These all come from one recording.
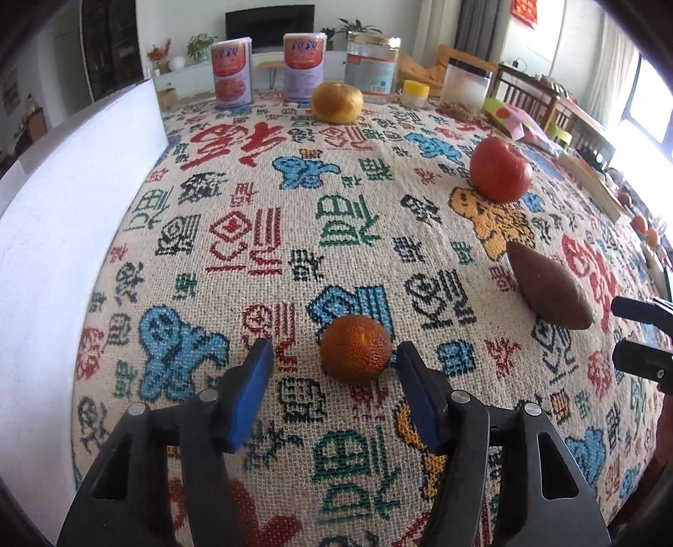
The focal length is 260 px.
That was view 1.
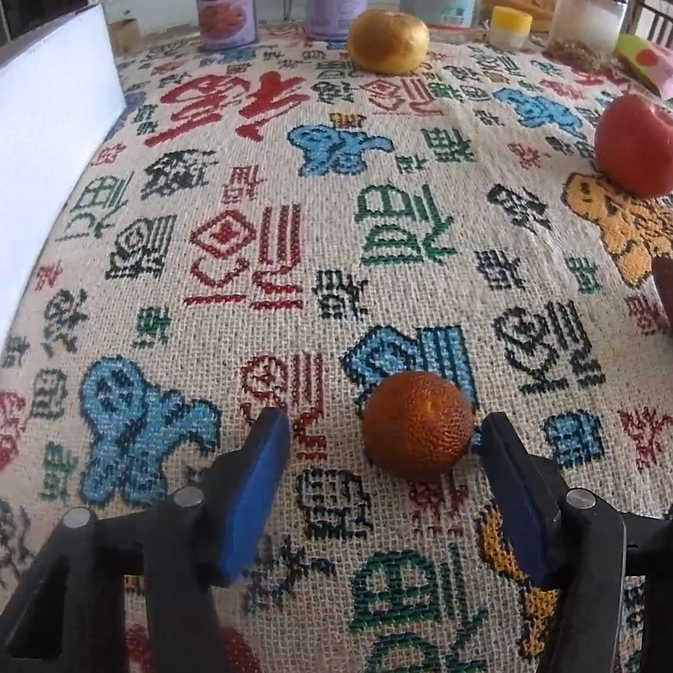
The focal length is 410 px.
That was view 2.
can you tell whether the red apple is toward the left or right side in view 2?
right

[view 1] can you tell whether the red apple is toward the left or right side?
right

